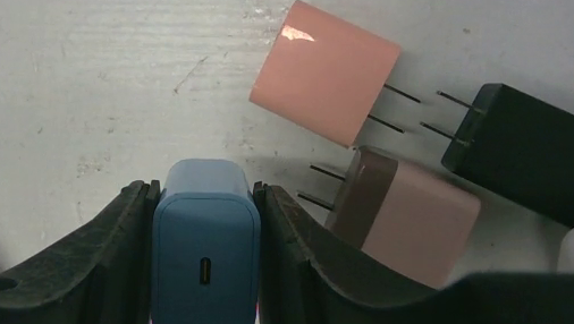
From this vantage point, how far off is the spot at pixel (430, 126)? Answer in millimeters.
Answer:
204 millimeters
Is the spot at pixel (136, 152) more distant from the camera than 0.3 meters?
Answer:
No
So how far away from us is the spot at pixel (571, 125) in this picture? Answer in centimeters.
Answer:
17.7 centimeters
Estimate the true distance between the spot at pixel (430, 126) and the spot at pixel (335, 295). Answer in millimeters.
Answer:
149 millimeters
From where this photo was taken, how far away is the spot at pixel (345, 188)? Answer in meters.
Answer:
0.192 meters
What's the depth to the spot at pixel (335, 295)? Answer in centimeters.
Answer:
6.7 centimeters
